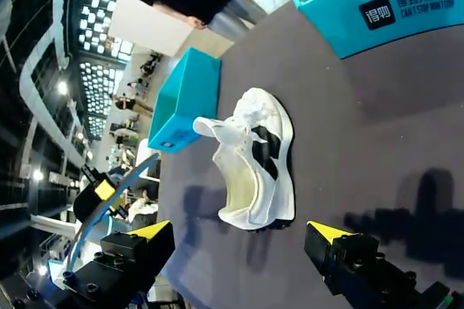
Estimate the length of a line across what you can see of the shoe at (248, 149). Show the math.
Actual size ≈ 21.8 cm
Edge pixels: (236, 105), (270, 223)
Size in pixels = √((270 − 236)² + (223 − 105)²) = 123 px
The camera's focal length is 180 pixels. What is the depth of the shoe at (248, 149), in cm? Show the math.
Distance from the camera = focal length × actual size / size in pixels = 180 × 21.8 / 123 = 31.9 cm
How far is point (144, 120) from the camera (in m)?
5.43
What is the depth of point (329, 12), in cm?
17.8
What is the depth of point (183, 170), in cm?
70.7
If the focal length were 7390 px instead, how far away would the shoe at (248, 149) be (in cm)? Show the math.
Distance from the camera = focal length × actual size / size in pixels = 7390 × 21.8 / 123 = 1309.8 cm
